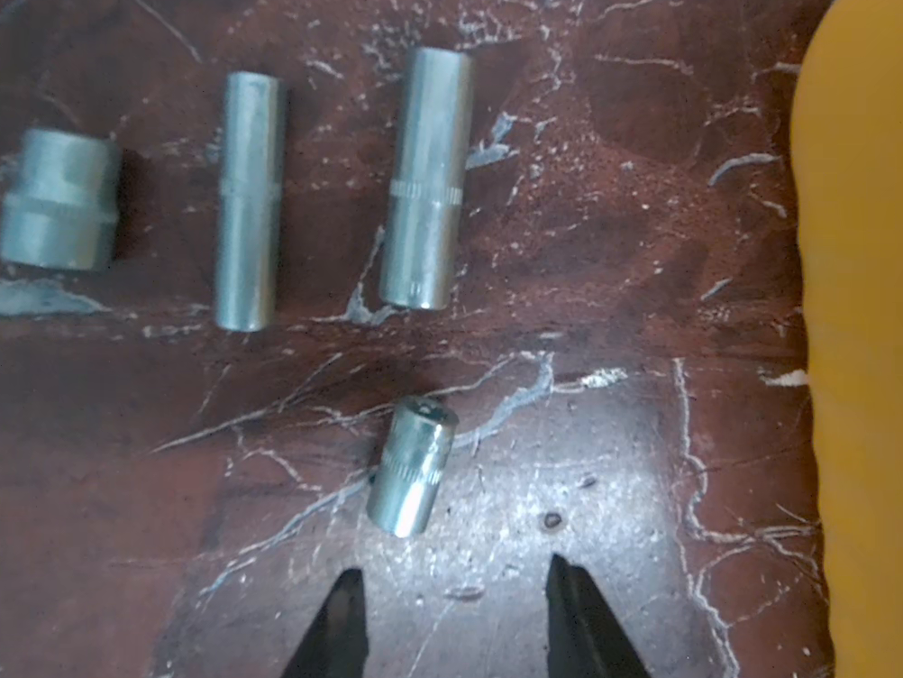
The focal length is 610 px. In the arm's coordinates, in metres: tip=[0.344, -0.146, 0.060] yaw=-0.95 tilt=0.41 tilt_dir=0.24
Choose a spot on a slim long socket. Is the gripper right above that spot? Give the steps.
Slim long socket: pixel (255, 106)
Where the gripper would land: (437, 494)
Gap right in the image ≈ -0.034 m
Gap up in the image ≈ 0.075 m
Image right, in the arm's axes = (cos(yaw), sin(yaw)) = (cos(-0.95), sin(-0.95)) = (0.582, -0.813)
Image up, in the arm's axes = (-sin(yaw), cos(yaw)) = (0.813, 0.582)
Move = gap right * image right + gap up * image up = -0.034 * (0.582, -0.813) + 0.075 * (0.813, 0.582) = (0.041, 0.071) m
Target = tip + move = (0.344, -0.146) + (0.041, 0.071) = (0.385, -0.075) m
Distance to move = sqrt(0.041^2 + 0.071^2) = 0.082 m
Lined up (within 0.02 m)? 0.082 >= 0.02, so no
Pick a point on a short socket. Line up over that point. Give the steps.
Short socket: pixel (62, 215)
Where the gripper would land: (437, 494)
Gap right in the image ≈ -0.067 m
Gap up in the image ≈ 0.055 m
Image right, in the arm's axes = (cos(yaw), sin(yaw)) = (cos(-0.95), sin(-0.95)) = (0.582, -0.813)
Image up, in the arm's axes = (-sin(yaw), cos(yaw)) = (0.813, 0.582)
Move = gap right * image right + gap up * image up = -0.067 * (0.582, -0.813) + 0.055 * (0.813, 0.582) = (0.006, 0.086) m
Target = tip + move = (0.344, -0.146) + (0.006, 0.086) = (0.350, -0.060) m
Distance to move = sqrt(0.006^2 + 0.086^2) = 0.086 m
Already lined up (within 0.02 m)? 0.086 >= 0.02, so no
